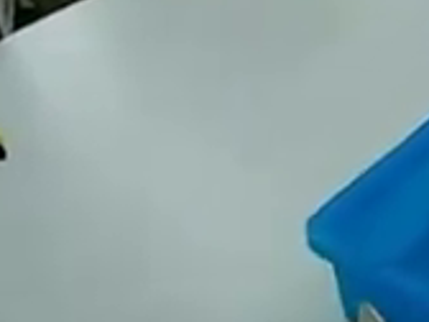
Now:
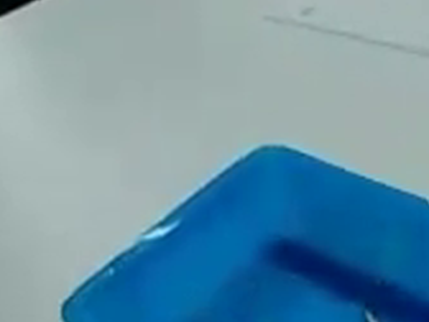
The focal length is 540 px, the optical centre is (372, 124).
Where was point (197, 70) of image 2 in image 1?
[352, 31]
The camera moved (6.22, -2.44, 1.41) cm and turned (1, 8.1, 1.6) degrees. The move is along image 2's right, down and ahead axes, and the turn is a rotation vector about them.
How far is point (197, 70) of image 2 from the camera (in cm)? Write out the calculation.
Same point in image 1: (352, 31)
Lens distortion: too large to triangulate
Depth by eye ≈ 42.7 cm
